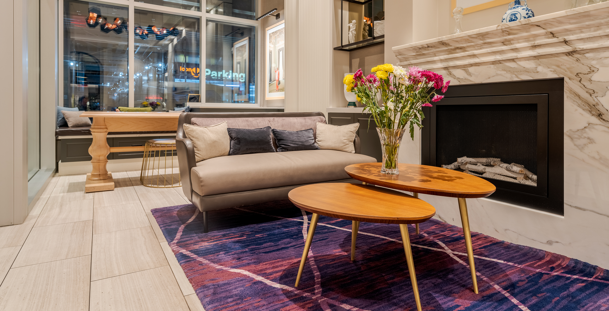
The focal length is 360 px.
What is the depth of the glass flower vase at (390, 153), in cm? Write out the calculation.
Opposite edges: (390, 129), (388, 174)
Physical span ≈ 26.4 cm
Span in the image = √((390 − 388)² + (174 − 129)²) = 45 px
Depth = focal length × physical span ÷ span in the image = 360 × 26.4 ÷ 45 = 211.2 cm
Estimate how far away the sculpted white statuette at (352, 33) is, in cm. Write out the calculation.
Opposite edges: (352, 20), (352, 43)
Physical span ≈ 28.8 cm
Span in the image = 43 − 20 = 23 px
Depth = focal length × physical span ÷ span in the image = 360 × 28.8 ÷ 23 = 450.8 cm
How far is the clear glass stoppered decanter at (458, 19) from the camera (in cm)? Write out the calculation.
Opposite edges: (458, 7), (457, 33)
Physical span ≈ 21.0 cm
Span in the image = √((458 − 457)² + (33 − 7)²) = 26 px
Depth = focal length × physical span ÷ span in the image = 360 × 21.0 ÷ 26 = 290.8 cm
